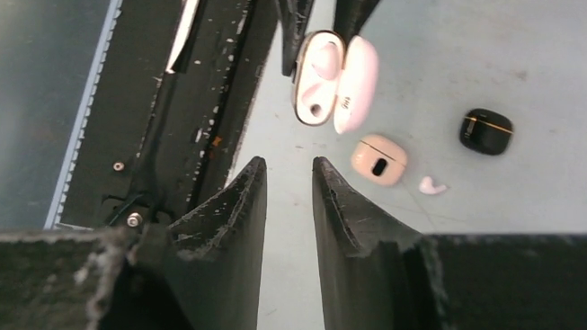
(1) How far should the jaws open to grab the white charging case?
Solution: 0.043 m.
